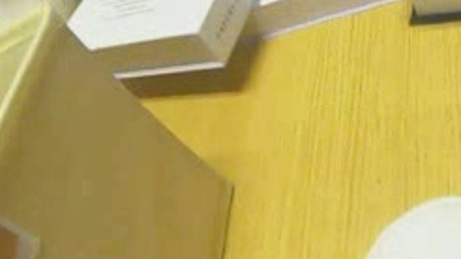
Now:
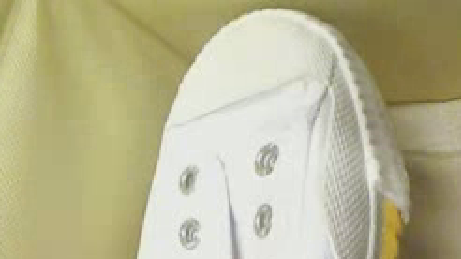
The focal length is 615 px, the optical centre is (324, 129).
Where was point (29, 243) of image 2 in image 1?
out of view
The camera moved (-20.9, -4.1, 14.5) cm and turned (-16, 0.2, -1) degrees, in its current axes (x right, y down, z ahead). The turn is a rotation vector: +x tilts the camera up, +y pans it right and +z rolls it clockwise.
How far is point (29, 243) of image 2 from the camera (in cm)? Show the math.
In image 1: out of view, so can't triangulate
Estimated depth ≈ 15.5 cm
